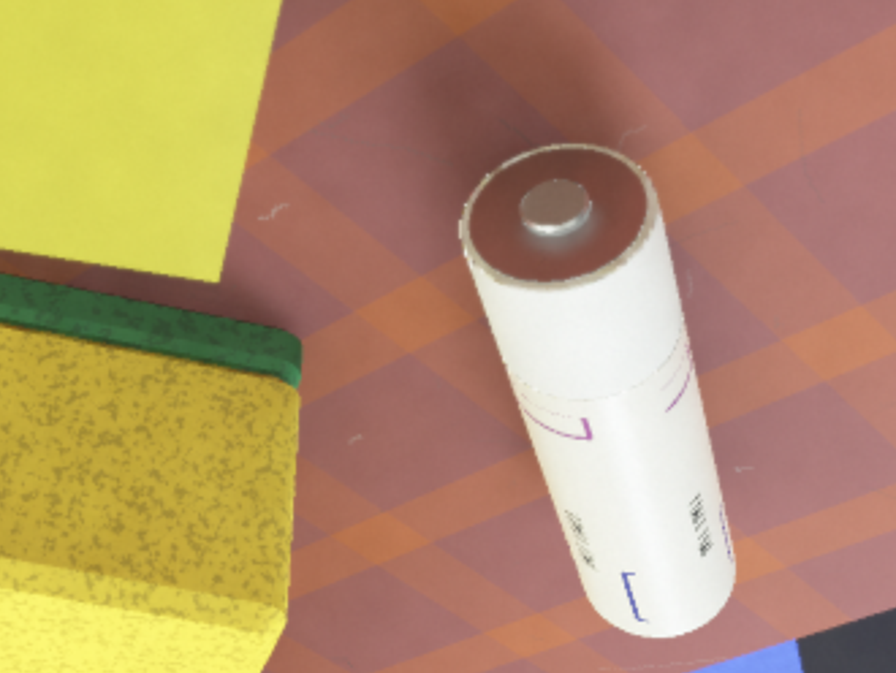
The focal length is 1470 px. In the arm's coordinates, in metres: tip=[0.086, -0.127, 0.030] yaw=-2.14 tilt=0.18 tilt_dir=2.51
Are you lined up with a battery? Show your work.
Battery: at (604, 378)
Spot straight below the gripper: (359, 141)
Error right in the picture ≈ 0.024 m
Error up in the picture ≈ -0.013 m
Picture right, in the arm's axes = (cos(yaw), sin(yaw)) = (cos(-2.14), sin(-2.14)) = (-0.539, -0.842)
Picture up, in the arm's axes = (-sin(yaw), cos(yaw)) = (0.842, -0.539)
Move = error right × picture right + error up × picture up = 0.024 × (-0.539, -0.842) + (-0.013) × (0.842, -0.539) = (-0.024, -0.013) m
Target = tip + move = (0.086, -0.127) + (-0.024, -0.013) = (0.062, -0.140) m
Distance to move = √((-0.024)² + (-0.013)²) = 0.027 m
Lined up (within 0.02 m)? 0.027 ≥ 0.02, so no
